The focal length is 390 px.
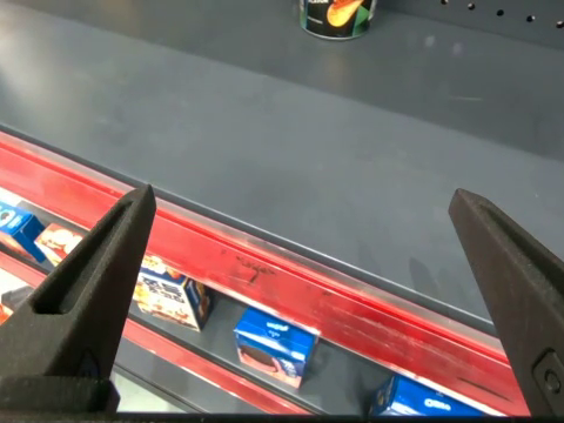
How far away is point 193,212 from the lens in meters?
0.22

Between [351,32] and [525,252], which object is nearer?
[525,252]

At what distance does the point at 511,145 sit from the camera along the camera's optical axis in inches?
9.76

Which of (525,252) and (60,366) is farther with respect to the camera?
(525,252)

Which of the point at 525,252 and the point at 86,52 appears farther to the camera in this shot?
the point at 86,52

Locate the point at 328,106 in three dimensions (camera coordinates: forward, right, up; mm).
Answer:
(269, 32, 73)

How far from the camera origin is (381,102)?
271 millimetres

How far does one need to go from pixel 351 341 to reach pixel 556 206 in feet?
0.46

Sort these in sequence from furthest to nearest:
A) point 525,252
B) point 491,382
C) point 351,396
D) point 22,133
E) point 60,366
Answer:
point 351,396, point 22,133, point 491,382, point 525,252, point 60,366

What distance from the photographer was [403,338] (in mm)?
195

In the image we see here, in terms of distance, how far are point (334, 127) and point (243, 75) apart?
8.4 centimetres

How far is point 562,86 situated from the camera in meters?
0.28

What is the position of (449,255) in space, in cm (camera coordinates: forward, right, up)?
(20.5, 8.9, -2.4)

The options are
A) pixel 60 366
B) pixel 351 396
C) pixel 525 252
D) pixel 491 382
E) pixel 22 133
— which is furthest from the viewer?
pixel 351 396

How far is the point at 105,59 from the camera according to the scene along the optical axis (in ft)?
0.97

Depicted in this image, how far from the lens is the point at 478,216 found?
10.7 cm

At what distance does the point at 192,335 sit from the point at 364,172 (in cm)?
38.8

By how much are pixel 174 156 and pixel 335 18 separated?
7.33 inches

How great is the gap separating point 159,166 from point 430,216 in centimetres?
16.4

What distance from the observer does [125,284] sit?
9.7cm

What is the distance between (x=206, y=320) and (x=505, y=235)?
0.48m

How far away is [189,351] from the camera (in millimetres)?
518

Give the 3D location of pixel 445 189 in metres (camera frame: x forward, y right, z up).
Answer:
(0.229, 0.097, 0.013)
